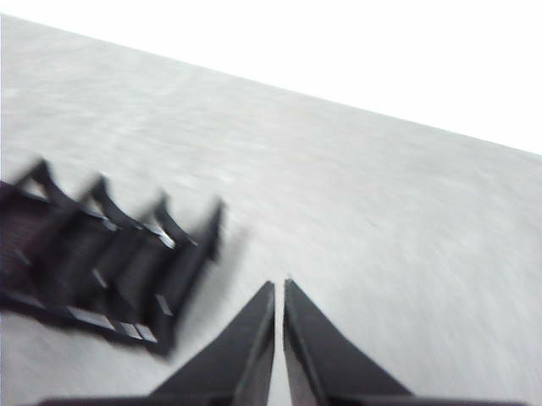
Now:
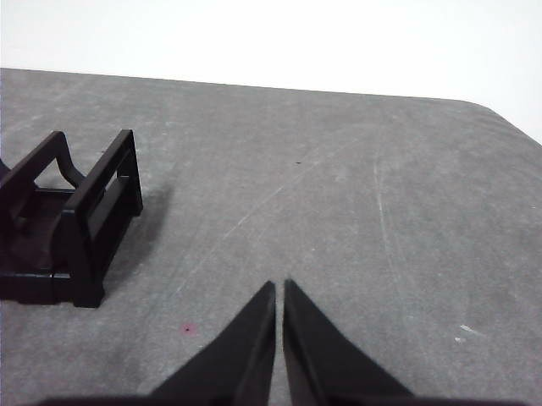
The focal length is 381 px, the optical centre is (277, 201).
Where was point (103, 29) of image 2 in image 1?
[209, 25]
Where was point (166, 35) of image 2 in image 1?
[267, 41]
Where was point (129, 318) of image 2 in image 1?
hidden
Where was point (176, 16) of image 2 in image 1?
[281, 25]
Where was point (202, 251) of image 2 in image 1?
hidden
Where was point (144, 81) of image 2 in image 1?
[237, 82]
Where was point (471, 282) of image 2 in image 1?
out of view
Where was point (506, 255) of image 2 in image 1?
out of view
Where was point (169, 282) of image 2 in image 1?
hidden
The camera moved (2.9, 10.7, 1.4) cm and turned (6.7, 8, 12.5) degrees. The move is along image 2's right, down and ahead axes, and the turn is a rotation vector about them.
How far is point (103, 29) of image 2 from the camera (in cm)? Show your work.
Same point in image 1: (209, 25)
Lens distortion: small
Without the rotation = (209, 25) rotated by (-6.7, -8, -12.5) degrees = (125, 94)
Parallax in y = 94 - 29 = 65 px
Pixels from centre = 94 - 201 = -107 px
Depth = (focal length * move down - pixels from centre * move ahead) / parallax = (381 * 10.7 - (-107) * 1.4) / 65 = (4076.7 - (-149.8)) / 65 = 4226.5 / 65 = 65.0 cm
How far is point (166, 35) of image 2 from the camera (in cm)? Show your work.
Same point in image 1: (267, 41)
Lens distortion: small
Without the rotation = (267, 41) rotated by (-6.7, -8, -12.5) degrees = (186, 100)
Parallax in y = 100 - 35 = 65 px
Pixels from centre = 100 - 201 = -101 px
Depth = (focal length * move down - pixels from centre * move ahead) / parallax = (381 * 10.7 - (-101) * 1.4) / 65 = (4076.7 - (-141.4)) / 65 = 4218.1 / 65 = 64.9 cm
